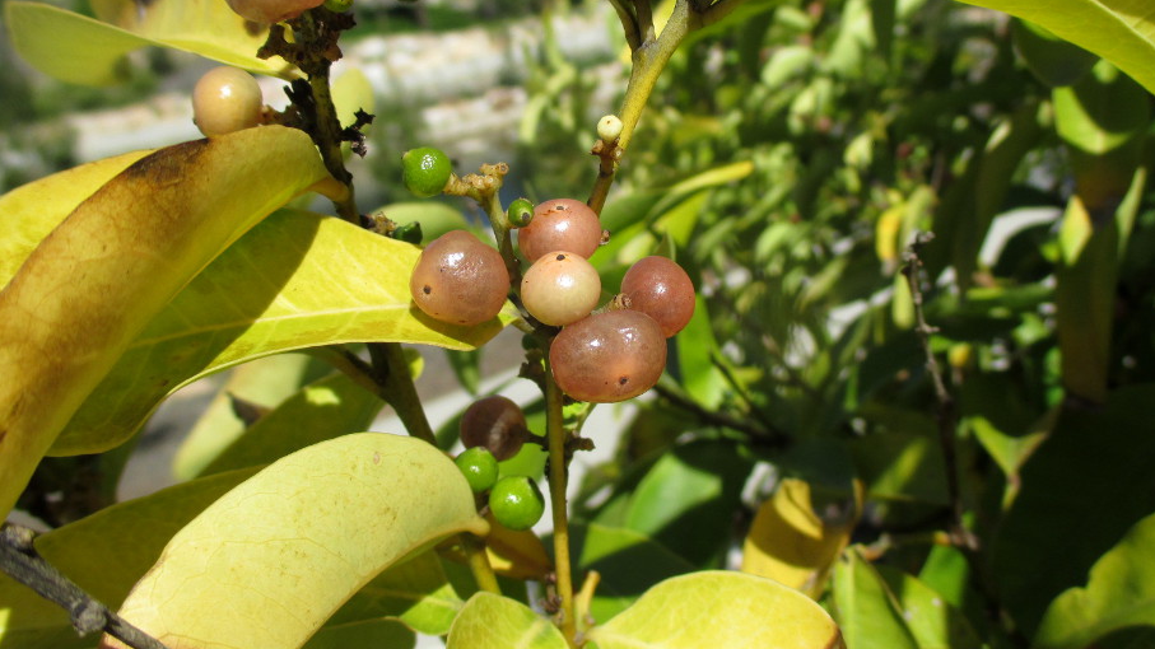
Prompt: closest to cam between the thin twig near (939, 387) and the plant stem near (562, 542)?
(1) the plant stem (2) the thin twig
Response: 1

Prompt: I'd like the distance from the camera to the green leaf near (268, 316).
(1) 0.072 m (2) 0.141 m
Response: 2

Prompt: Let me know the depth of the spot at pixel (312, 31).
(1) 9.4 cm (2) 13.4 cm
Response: 2

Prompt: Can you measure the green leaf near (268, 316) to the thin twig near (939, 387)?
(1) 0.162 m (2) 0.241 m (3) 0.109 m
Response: 3

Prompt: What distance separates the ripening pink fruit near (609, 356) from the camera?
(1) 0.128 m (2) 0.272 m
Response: 1

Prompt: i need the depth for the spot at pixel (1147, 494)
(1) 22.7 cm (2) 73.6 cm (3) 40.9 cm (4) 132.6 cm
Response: 1

